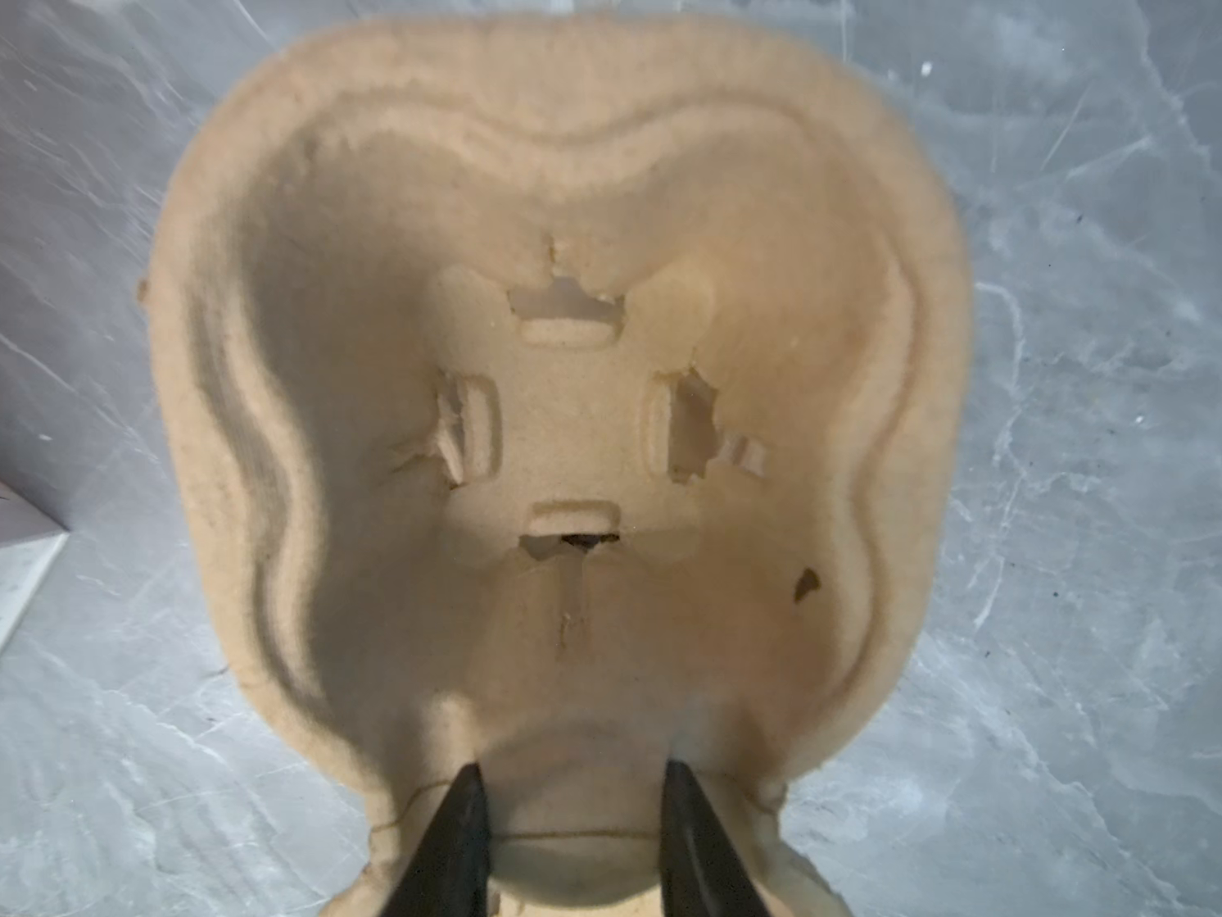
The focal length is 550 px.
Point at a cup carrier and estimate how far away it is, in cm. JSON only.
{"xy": [574, 427], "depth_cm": 11.1}
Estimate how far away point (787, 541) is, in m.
0.094
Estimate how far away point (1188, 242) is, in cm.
20.0
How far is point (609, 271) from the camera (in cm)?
8.9
